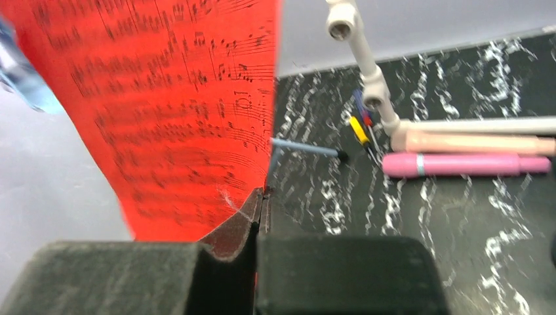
The point at column 533, row 95 is how far from the camera? Measure in centimeters. Somewhere near 49.5 cm.
farther from camera: the point at column 69, row 172 than the point at column 75, row 31? (Y/N) Y
Depth of the point at column 218, row 205 from the viewer? Measure in centimeters. Somewhere near 16.4 cm.
how far away is the point at column 206, row 88 from the camera in this shot
Measure in centimeters. 13.3 cm.
Where along the depth axis is the point at column 321, row 35, counting from the camera? Measure in centimeters. It's about 76.1 cm away.
Estimate the real-world distance between the point at column 261, row 225 and the point at column 69, row 172. Measure in centimeters. That's roughly 83.6 cm.
Estimate the true distance between the point at column 75, row 31 and the point at column 218, row 205. Measure in centimeters. ~10.8 cm
Need depth of the point at column 261, row 225 from the camera. Measure in centimeters. About 9.3 cm.
